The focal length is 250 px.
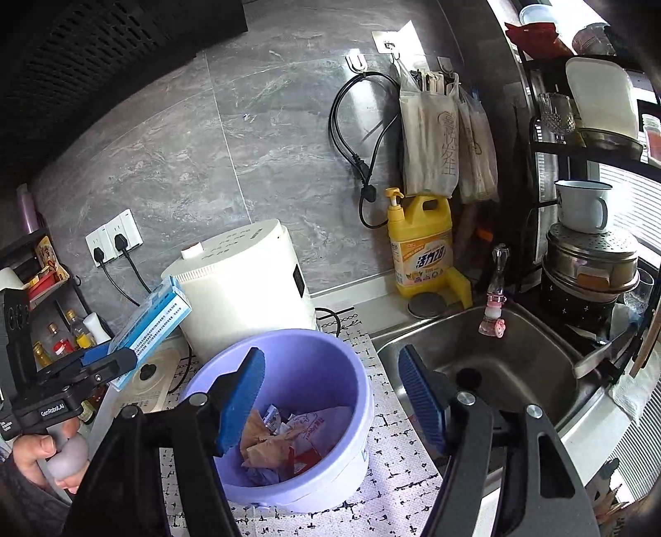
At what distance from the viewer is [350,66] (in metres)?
0.379

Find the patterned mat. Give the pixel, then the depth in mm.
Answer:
[395,474], 235 mm

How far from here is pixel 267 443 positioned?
0.221 m

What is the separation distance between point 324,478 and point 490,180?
1.873 feet

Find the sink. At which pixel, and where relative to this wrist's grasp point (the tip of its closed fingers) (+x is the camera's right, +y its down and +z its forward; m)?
[487,354], offset (0.353, 0.125, 0.349)

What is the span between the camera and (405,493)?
0.686ft

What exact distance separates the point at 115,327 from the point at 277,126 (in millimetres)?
668

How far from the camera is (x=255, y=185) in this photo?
0.462m

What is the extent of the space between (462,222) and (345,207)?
10.65 inches

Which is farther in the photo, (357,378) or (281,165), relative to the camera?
(281,165)

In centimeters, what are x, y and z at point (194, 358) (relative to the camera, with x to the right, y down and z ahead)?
(-33.8, 18.7, 54.7)

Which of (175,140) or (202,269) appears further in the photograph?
(175,140)

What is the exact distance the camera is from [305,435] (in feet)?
0.811

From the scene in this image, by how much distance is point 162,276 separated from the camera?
31.0cm

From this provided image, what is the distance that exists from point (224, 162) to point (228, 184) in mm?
46

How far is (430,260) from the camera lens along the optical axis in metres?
0.506

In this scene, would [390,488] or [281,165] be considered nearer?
[390,488]

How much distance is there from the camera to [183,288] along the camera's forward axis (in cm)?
28.8

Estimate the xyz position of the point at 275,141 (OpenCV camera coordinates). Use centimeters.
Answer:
(-10.8, -27.6, 43.2)
